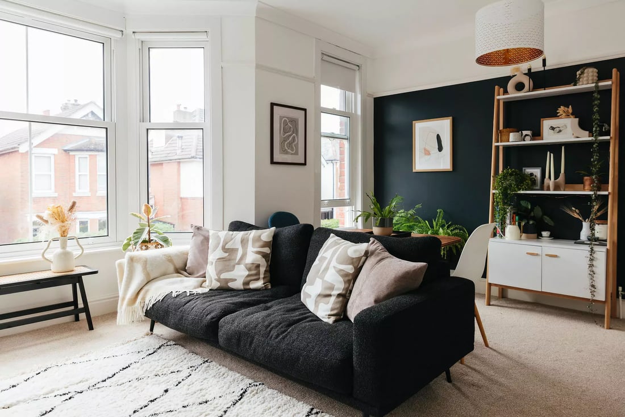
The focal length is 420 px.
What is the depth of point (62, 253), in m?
3.36
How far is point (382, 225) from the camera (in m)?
3.58
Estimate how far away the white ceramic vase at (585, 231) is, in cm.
377.9
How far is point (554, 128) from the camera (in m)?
3.96
